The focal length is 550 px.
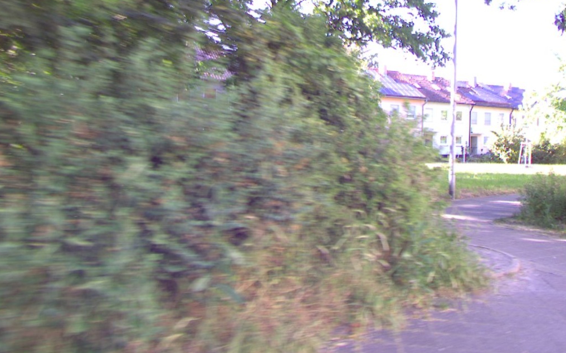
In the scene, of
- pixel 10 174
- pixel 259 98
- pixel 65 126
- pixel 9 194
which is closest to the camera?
pixel 9 194

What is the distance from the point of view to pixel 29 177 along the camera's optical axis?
3.12m

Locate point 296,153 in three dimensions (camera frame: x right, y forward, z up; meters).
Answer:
(0.10, 4.03, 0.16)

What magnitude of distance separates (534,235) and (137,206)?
7085mm

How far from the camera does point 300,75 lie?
4987 millimetres

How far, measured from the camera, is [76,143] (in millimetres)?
3324

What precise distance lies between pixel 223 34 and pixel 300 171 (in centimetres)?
169

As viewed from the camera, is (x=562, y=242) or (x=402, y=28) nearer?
(x=562, y=242)

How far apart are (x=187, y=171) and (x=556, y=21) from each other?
10411mm

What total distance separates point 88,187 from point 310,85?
116 inches

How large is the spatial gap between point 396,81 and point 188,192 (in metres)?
55.8

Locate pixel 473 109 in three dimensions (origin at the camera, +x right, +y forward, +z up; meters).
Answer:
(22.05, 62.92, 7.46)

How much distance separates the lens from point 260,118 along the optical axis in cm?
418

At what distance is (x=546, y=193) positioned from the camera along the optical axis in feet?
33.9

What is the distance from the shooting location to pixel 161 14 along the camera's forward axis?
419cm

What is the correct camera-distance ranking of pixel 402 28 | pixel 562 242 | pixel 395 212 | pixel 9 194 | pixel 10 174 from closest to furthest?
1. pixel 9 194
2. pixel 10 174
3. pixel 395 212
4. pixel 562 242
5. pixel 402 28

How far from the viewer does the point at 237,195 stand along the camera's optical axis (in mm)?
4295

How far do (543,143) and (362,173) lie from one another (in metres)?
48.6

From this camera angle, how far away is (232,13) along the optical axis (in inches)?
171

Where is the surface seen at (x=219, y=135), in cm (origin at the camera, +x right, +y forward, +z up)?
(-44, 386, 27)

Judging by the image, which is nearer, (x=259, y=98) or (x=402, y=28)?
(x=259, y=98)

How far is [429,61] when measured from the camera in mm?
18290
